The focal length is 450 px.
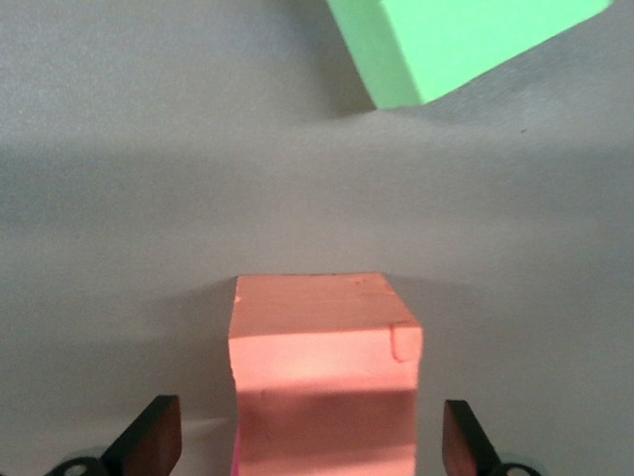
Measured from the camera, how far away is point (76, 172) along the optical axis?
176mm

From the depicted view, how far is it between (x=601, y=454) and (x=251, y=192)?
0.233 meters

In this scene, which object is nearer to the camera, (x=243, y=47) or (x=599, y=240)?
(x=243, y=47)

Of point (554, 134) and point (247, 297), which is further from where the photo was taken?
point (554, 134)

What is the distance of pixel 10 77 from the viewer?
0.166 metres

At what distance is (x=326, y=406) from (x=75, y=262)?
0.383 ft

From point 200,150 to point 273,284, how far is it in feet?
0.195

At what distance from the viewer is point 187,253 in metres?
0.186

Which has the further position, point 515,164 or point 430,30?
point 515,164

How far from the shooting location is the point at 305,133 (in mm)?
179

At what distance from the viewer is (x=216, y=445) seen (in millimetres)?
209

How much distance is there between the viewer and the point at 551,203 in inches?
7.65

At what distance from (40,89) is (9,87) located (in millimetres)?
10

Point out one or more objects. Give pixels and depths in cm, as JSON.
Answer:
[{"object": "red block", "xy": [323, 377], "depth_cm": 13.9}]

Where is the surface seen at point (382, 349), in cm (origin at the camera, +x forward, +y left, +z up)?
(13.8, -2.1, -3.5)

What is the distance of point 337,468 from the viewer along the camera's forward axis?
148 millimetres

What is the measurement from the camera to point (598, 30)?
178mm

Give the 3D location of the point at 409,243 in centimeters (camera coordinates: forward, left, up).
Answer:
(19.3, -4.0, -0.2)
